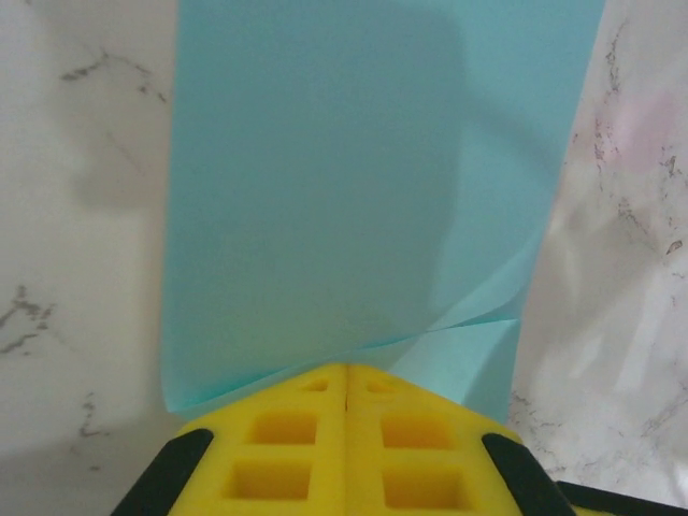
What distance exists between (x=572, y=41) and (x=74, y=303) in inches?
4.84

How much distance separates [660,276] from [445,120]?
15.1 cm

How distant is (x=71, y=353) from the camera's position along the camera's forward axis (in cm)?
6.2

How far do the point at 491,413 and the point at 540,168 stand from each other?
0.075 metres

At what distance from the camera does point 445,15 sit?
0.269 ft

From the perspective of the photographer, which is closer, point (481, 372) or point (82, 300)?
point (82, 300)

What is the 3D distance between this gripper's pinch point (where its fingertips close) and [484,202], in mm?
55

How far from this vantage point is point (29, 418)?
0.061 meters

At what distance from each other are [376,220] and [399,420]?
38 millimetres

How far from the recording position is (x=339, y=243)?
0.271 feet

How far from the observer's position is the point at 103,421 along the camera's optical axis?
0.220 ft

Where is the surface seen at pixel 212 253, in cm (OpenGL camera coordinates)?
(-2.1, 0.0, -6.9)

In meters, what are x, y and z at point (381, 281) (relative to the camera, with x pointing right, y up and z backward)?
(0.008, -0.005, -0.091)

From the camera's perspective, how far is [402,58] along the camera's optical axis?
0.079 m

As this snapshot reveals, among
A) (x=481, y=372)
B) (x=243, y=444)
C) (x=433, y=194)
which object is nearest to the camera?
(x=243, y=444)

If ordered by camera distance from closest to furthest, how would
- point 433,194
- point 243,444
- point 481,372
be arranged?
point 243,444 < point 433,194 < point 481,372

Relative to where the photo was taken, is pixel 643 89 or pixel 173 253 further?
pixel 643 89

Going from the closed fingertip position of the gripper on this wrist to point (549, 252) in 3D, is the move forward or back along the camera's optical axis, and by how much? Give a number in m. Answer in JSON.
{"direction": "forward", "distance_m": 0.030}

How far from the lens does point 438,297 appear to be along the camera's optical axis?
0.103 meters

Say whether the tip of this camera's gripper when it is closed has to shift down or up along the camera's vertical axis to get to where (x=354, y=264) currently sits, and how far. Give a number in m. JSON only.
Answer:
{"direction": "up", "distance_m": 0.028}

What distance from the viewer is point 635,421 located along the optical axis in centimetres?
21.4

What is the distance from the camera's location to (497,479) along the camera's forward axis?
0.171 feet

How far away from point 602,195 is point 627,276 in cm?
4.7

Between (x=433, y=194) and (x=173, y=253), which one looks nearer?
(x=173, y=253)

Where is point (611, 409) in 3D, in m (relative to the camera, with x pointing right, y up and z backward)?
(0.122, -0.070, -0.190)

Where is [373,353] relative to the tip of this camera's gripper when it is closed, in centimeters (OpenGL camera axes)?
(0.6, 0.8, 0.0)
